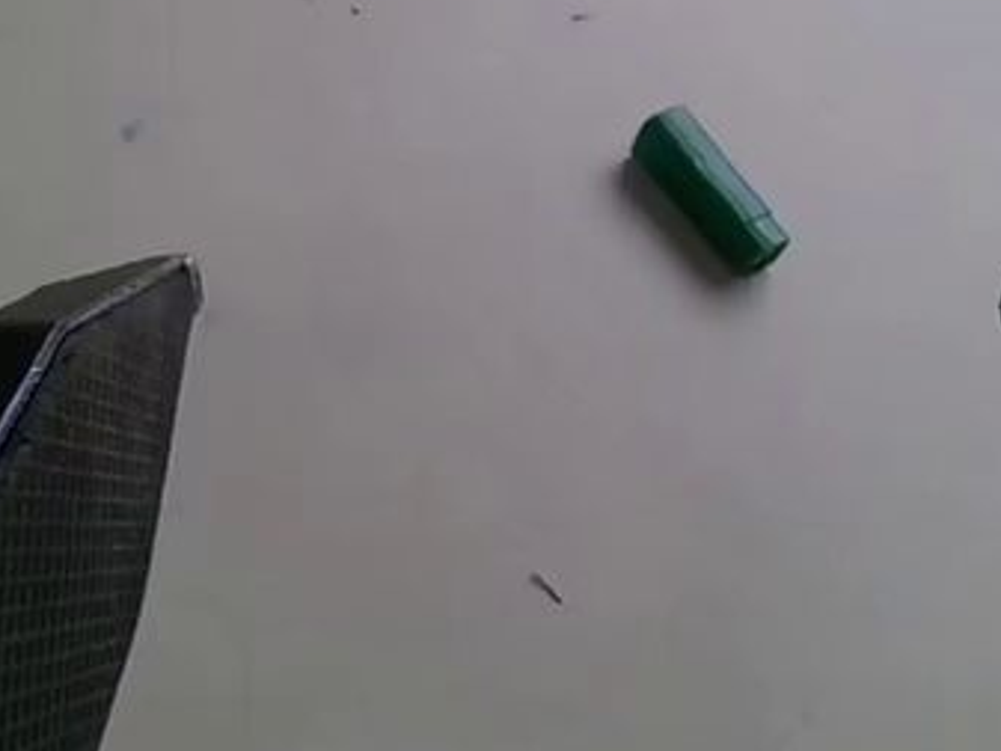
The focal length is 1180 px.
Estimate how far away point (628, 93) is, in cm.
22.5
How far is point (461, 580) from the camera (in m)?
0.163
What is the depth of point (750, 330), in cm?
19.8
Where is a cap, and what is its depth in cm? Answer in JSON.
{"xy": [708, 188], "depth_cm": 20.6}
